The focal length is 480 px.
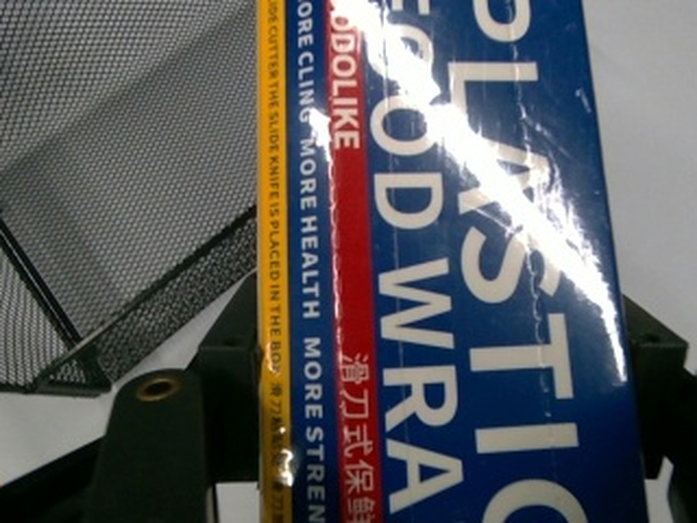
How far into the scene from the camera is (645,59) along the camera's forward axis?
0.273 metres

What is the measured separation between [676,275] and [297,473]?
0.235 m

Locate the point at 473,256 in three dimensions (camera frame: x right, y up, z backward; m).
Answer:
(0.021, 0.001, -0.077)

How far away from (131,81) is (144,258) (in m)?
0.125

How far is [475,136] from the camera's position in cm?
8.0

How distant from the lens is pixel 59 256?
0.891 ft

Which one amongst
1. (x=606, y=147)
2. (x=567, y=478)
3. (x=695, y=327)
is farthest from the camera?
(x=606, y=147)

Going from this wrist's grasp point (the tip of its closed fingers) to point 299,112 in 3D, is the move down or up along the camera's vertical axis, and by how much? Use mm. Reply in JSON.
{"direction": "up", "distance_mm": 32}

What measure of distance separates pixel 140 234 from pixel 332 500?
0.235m

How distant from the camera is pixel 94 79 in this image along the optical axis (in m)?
0.314

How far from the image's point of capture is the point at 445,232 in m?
0.077

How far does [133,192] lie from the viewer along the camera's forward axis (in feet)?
0.922

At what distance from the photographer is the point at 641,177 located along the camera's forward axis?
0.814 feet

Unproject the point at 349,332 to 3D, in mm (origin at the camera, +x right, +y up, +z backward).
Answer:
(0, -11, -75)

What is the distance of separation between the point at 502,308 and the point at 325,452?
0.036m

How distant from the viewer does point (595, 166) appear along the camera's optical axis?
0.260 ft

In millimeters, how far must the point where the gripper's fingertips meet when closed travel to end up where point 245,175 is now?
191

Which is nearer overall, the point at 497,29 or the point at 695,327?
the point at 497,29

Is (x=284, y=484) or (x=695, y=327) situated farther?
(x=695, y=327)

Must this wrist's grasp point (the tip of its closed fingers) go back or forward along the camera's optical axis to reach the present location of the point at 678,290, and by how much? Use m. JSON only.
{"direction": "forward", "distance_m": 0.115}

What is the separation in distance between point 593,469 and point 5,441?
0.884 feet

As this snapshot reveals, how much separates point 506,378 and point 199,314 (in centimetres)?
20.3

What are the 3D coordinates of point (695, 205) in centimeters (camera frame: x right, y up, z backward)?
(18.5, 3.0, -24.0)

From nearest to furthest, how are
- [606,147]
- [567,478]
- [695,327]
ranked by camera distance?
[567,478] < [695,327] < [606,147]

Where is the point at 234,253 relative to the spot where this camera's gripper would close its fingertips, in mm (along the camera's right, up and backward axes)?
(-67, 10, -105)

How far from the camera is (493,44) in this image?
3.23 inches
